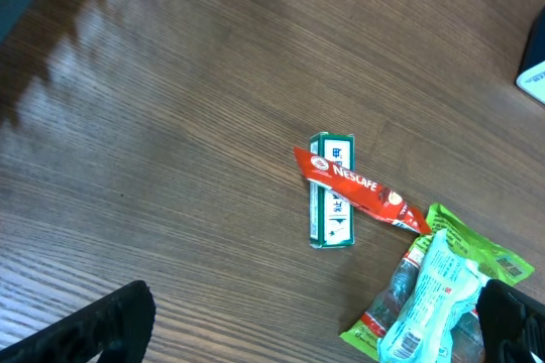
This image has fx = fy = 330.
distance gripper fingertips→the red sachet @ (367, 195)?
7.6 inches

distance gripper fingertips→the snack packet @ (504, 266)?
12.5 inches

